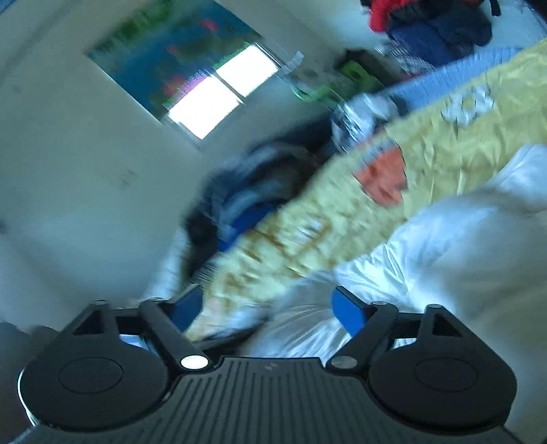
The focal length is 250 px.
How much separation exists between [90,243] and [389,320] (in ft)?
7.22

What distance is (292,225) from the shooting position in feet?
1.56

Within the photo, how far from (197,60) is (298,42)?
1.01m

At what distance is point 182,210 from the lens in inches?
75.67

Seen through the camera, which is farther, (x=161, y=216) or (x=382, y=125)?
(x=161, y=216)

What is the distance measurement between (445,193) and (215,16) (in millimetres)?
2548

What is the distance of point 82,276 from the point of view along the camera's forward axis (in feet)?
5.49

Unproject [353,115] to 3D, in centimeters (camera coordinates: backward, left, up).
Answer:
(-55.0, -20.2, 27.3)

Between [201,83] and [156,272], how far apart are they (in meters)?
1.61

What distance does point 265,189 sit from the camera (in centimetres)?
54.3

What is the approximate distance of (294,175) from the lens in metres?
0.57

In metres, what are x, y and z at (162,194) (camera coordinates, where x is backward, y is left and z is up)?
(-1.859, 0.843, 0.265)

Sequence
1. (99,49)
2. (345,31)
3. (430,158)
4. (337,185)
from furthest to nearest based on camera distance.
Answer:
(345,31) → (99,49) → (337,185) → (430,158)

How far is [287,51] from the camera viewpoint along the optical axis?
1.98 m

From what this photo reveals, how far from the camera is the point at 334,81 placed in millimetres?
1678

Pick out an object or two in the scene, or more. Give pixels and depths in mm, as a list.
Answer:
- yellow quilt (342, 222): 351 mm

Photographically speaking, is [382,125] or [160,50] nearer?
[382,125]

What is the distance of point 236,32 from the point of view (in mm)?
1813
